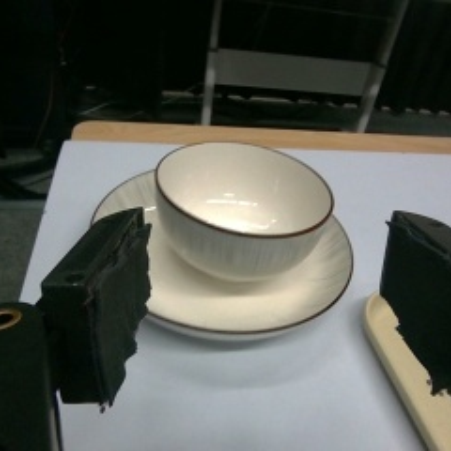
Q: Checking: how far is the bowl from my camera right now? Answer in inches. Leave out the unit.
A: 12.5
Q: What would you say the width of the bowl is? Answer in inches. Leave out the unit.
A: 4.2
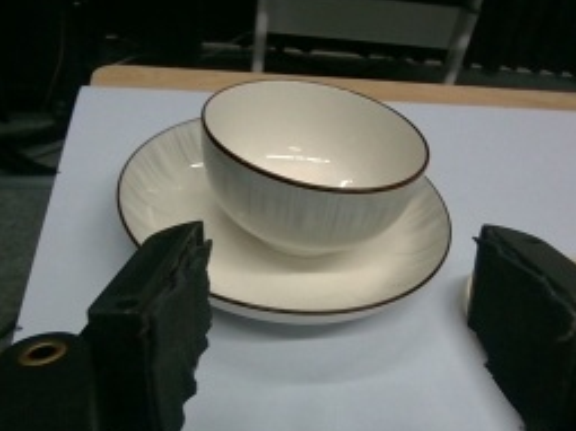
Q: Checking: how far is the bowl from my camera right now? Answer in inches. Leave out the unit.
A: 12.0
